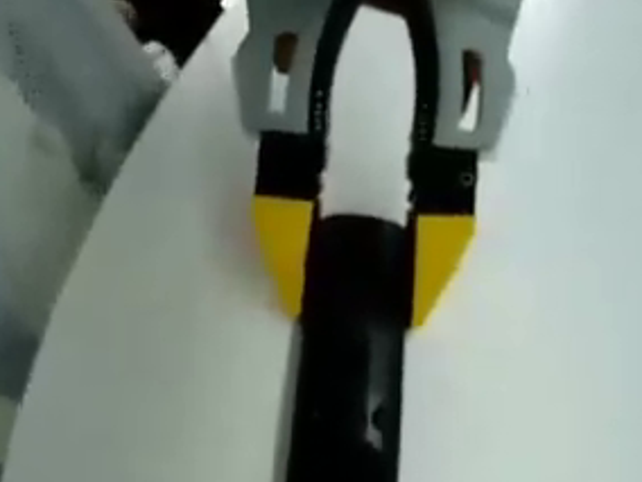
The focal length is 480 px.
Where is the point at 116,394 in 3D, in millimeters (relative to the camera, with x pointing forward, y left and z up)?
(163, 79, -55)

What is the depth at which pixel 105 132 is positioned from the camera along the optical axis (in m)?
0.26

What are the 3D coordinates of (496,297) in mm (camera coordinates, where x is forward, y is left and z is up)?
(193, -74, -22)

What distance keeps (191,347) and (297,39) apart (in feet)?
0.39

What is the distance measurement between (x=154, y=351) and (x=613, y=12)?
0.53m

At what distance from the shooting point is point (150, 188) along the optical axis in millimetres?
220

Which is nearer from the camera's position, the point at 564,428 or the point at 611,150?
the point at 564,428

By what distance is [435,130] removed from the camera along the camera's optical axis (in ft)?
0.50

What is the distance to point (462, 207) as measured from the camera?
0.513 feet

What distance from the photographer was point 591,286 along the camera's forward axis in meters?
0.20

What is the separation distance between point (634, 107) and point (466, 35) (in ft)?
0.80

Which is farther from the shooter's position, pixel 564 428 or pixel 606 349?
pixel 606 349

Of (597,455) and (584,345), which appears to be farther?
(584,345)

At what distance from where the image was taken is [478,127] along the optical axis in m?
0.15

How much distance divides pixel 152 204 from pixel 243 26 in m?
0.17

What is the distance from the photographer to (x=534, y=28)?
1.130 ft

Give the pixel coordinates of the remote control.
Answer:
(342, 417)

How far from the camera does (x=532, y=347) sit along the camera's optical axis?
7.09 inches
